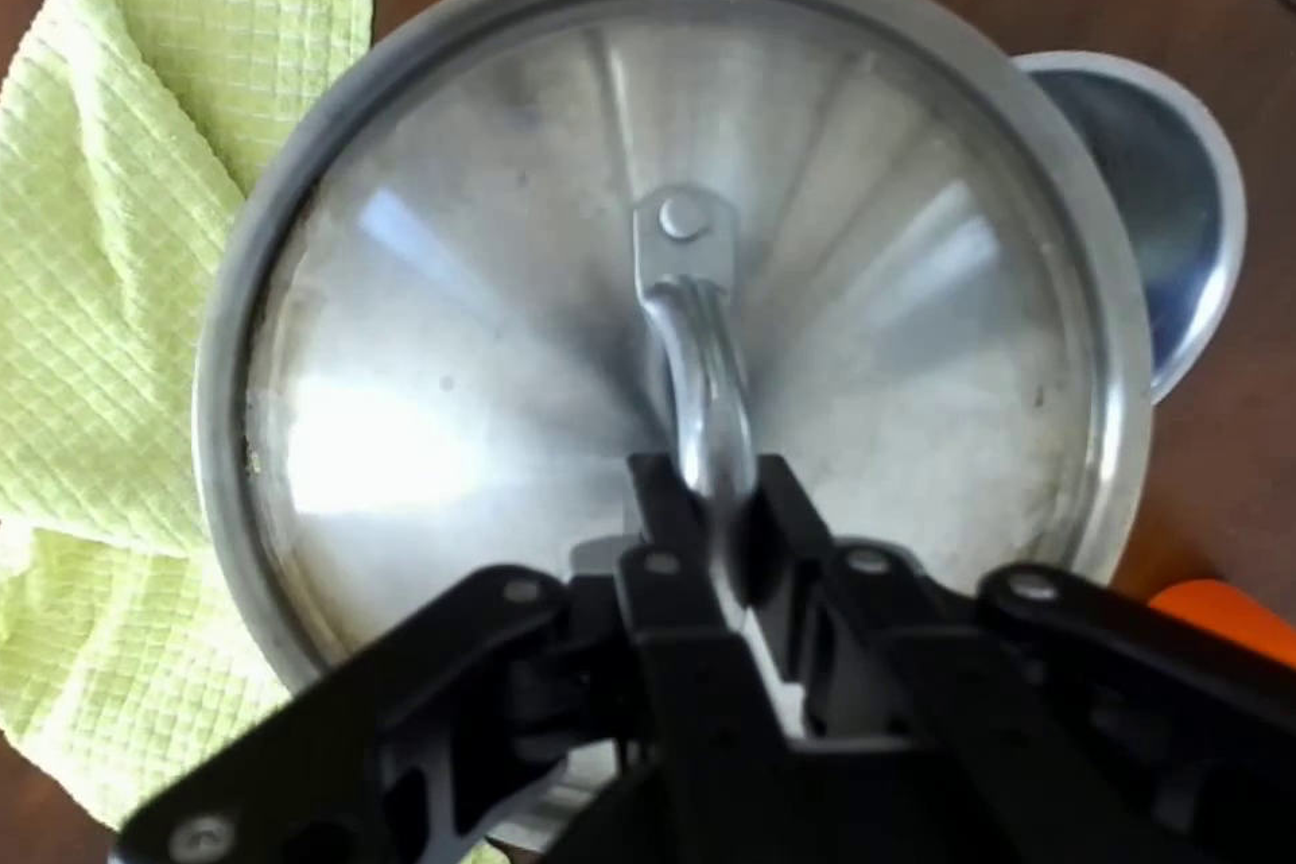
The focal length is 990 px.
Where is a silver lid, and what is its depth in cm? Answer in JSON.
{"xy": [433, 387], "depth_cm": 19.0}
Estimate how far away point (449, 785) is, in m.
0.108
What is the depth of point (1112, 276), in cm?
18.5
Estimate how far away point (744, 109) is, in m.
0.180
